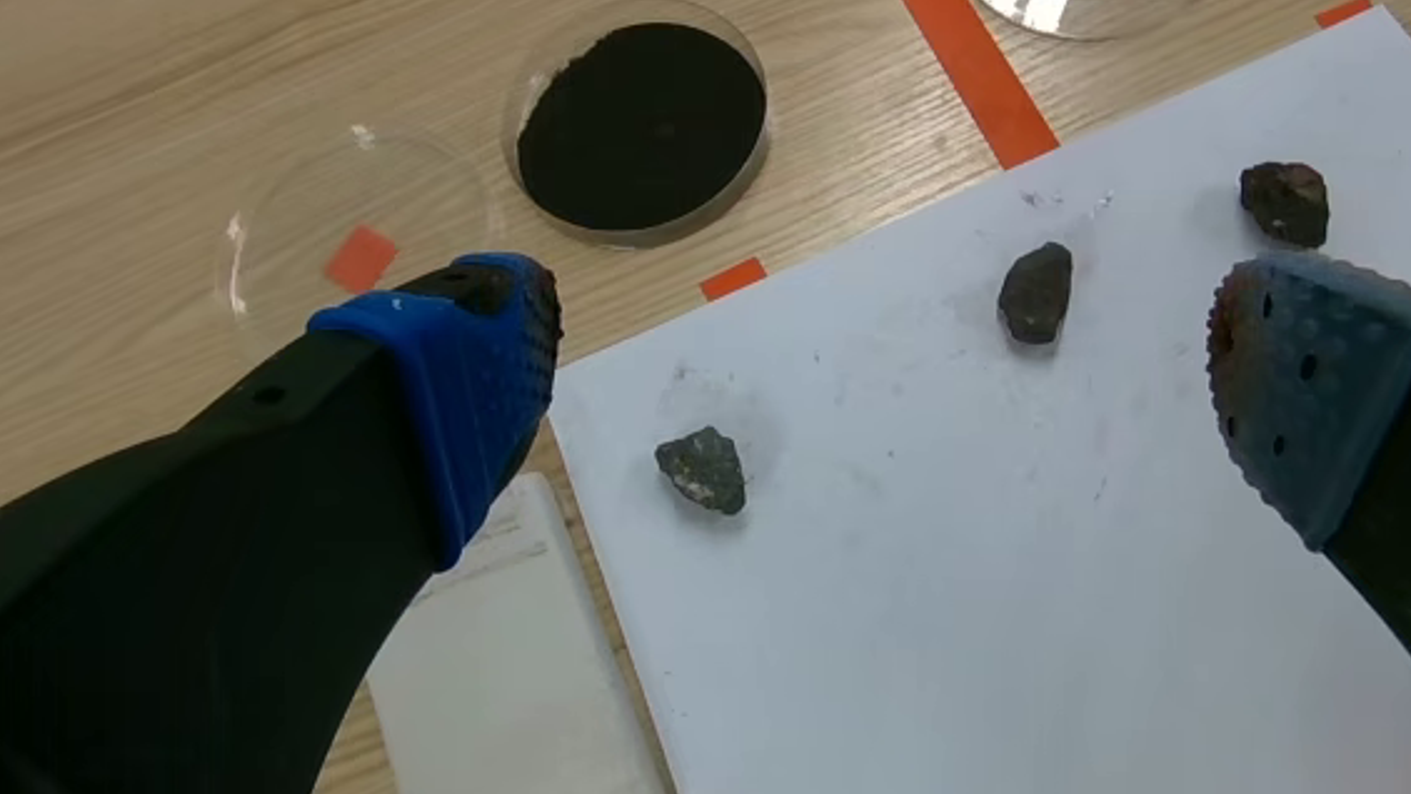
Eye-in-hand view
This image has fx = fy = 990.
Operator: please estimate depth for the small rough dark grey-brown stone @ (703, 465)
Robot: ~26.6 centimetres
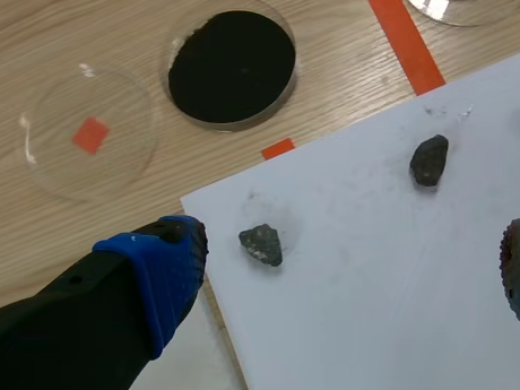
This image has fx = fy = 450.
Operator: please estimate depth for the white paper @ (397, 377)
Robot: ~24.5 centimetres
